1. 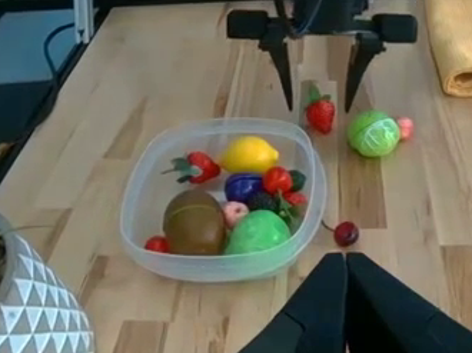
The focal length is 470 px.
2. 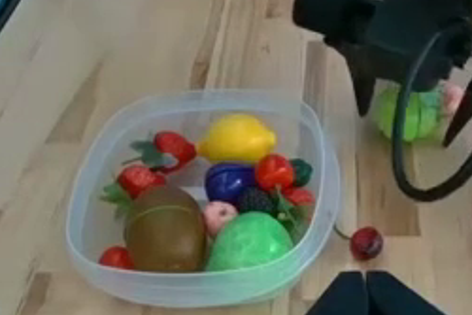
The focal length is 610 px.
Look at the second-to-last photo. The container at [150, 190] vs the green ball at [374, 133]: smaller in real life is the green ball.
